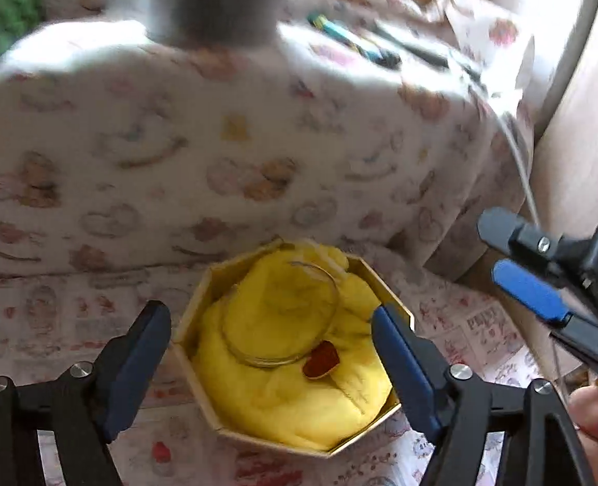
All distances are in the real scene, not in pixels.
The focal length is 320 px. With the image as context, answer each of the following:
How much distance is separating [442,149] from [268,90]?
147mm

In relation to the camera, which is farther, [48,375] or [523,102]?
[523,102]

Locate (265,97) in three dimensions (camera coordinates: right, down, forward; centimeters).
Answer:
(-1.4, -6.5, 13.2)

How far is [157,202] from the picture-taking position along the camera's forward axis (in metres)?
0.162

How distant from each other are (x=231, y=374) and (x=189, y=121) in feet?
0.406

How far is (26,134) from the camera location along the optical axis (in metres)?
0.096

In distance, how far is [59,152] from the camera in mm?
112

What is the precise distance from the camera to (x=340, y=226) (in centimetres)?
24.6

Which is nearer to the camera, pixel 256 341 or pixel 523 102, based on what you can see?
pixel 256 341

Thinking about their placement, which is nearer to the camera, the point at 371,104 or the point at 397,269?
the point at 371,104

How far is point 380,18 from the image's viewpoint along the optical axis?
21.9 cm

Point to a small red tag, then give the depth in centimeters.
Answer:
[321, 360], 17.4 centimeters

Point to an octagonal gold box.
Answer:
[193,305]

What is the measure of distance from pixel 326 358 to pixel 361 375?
23mm

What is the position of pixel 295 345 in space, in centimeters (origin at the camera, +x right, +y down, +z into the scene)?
(-0.1, 6.1, 18.3)

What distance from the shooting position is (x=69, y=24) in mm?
116

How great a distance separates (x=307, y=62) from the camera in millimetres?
136

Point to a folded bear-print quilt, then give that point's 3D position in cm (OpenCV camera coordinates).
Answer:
(167, 145), at (-6.2, -4.6, 13.6)

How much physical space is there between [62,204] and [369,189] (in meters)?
0.193

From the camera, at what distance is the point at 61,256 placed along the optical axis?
16.2cm

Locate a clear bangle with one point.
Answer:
[265,362]
